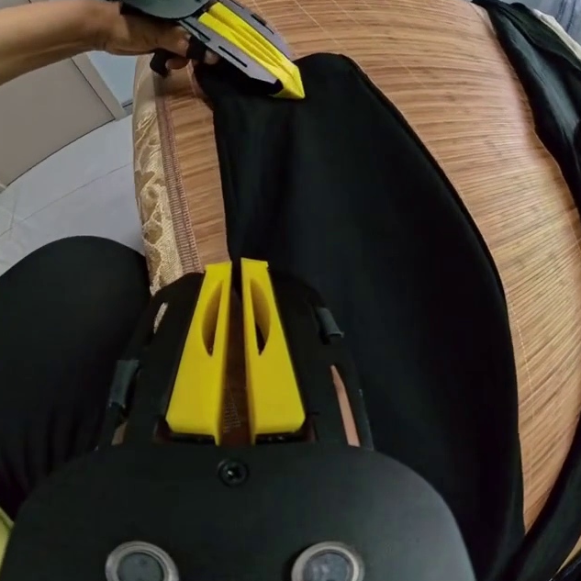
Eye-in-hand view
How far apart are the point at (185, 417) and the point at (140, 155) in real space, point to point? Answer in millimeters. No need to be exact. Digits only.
267
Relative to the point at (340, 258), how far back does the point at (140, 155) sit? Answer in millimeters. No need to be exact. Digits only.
41
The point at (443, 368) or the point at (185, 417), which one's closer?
point at (185, 417)
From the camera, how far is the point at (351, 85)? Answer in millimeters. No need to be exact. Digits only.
203
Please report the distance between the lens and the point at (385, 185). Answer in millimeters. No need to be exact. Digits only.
185
